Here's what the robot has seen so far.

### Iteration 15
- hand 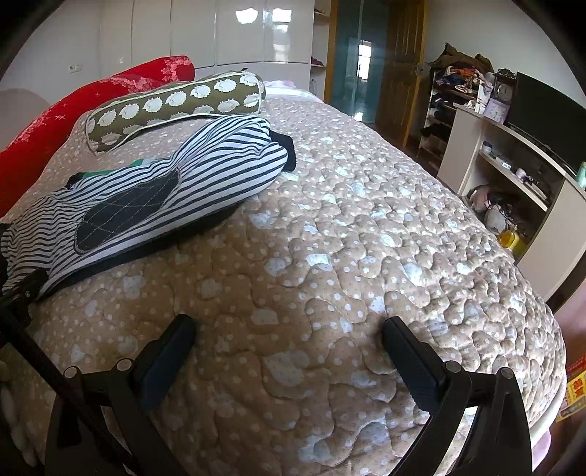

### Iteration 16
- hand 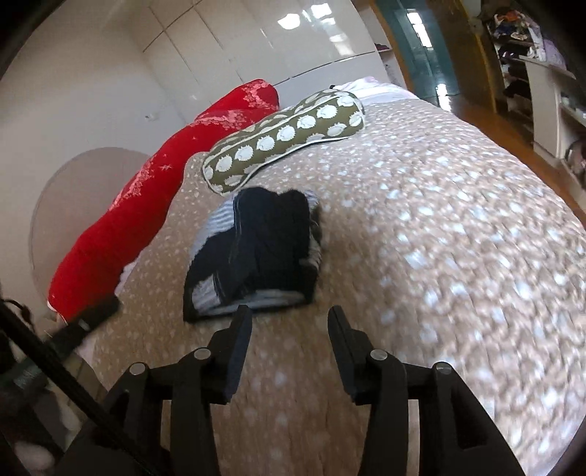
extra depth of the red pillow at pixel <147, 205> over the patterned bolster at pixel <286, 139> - 13.2 centimetres.
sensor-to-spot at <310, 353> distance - 16.1 centimetres.
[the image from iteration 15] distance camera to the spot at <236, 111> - 38.3 centimetres.
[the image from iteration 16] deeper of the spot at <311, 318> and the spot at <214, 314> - The spot at <214, 314>.
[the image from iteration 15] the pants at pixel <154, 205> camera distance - 13.4 centimetres.
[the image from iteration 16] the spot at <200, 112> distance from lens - 193.6 centimetres.
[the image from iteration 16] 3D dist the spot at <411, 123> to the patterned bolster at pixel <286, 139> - 26.4 centimetres.
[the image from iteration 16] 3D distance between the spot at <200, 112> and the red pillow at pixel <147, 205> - 199.5 centimetres.
